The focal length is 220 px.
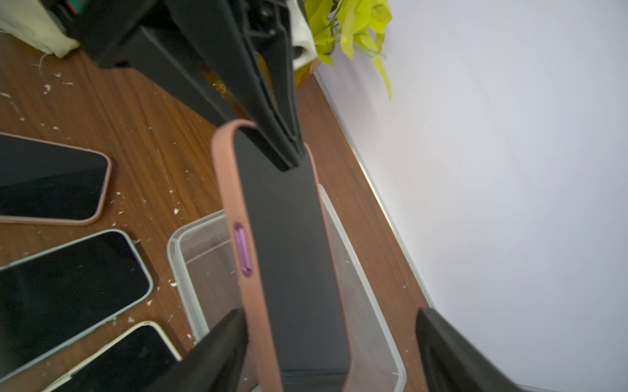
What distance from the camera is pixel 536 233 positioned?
40.3 centimetres

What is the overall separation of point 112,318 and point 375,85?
1.852 feet

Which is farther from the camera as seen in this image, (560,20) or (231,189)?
(560,20)

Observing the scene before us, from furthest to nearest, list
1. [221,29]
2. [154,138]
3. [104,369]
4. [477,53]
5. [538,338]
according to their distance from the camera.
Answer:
1. [538,338]
2. [477,53]
3. [154,138]
4. [104,369]
5. [221,29]

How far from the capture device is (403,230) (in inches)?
22.29

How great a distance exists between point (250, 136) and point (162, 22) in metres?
0.057

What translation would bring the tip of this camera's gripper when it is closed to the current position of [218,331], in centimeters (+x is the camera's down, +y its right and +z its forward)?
(-0.4, -3.7, -1.5)

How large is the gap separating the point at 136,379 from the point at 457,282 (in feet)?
1.932

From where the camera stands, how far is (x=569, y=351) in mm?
423

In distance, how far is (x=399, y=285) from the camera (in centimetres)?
55.7

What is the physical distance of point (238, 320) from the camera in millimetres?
87

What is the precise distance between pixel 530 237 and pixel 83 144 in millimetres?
696

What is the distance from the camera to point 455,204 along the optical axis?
474 millimetres

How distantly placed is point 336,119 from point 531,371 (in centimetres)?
69.9

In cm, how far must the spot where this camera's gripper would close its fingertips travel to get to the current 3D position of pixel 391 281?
49.8

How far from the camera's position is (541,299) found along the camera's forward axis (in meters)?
0.427

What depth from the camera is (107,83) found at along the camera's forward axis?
0.289m

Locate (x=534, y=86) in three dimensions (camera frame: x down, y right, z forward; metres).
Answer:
(-0.164, 0.342, 0.349)

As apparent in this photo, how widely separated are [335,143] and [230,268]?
376mm

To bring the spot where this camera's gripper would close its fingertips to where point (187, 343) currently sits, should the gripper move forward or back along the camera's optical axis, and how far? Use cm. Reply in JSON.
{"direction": "forward", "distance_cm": 15.4}

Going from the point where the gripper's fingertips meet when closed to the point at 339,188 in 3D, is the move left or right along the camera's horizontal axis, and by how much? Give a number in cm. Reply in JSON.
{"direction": "right", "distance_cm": 4.7}

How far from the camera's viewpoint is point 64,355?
7.50 inches

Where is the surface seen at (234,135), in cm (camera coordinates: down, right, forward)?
(-2.3, -3.4, 8.8)

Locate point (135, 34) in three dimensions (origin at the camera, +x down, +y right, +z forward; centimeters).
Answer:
(-6.3, -7.6, 9.1)

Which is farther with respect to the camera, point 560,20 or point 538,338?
point 538,338

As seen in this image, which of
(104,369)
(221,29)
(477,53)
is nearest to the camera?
(221,29)

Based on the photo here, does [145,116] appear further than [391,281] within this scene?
No
